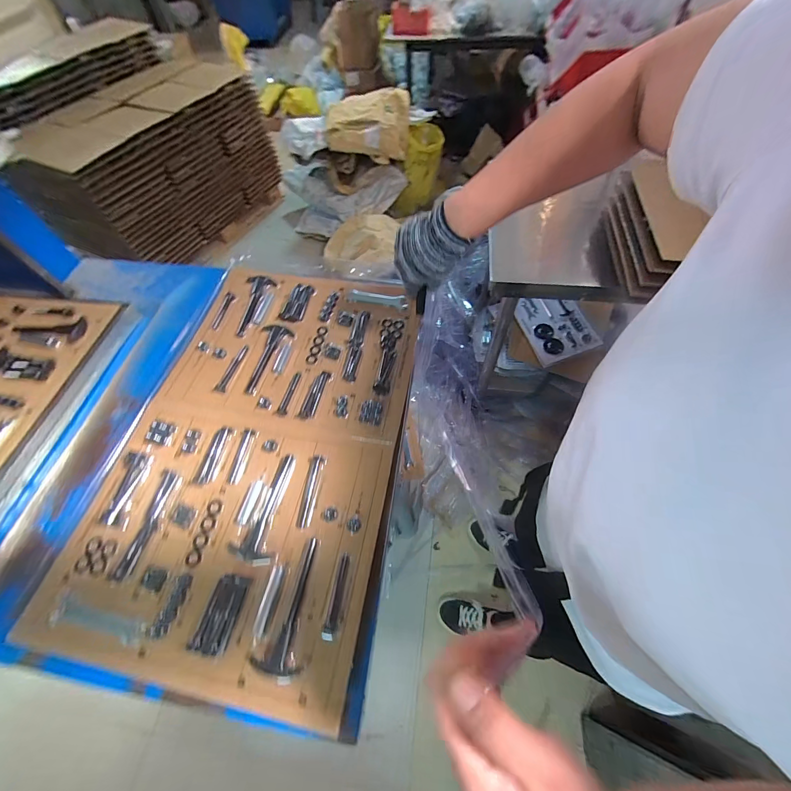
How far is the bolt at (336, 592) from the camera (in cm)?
38.0
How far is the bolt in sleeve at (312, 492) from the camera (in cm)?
44.0
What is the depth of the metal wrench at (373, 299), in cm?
59.5
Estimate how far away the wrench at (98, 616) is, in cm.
38.2
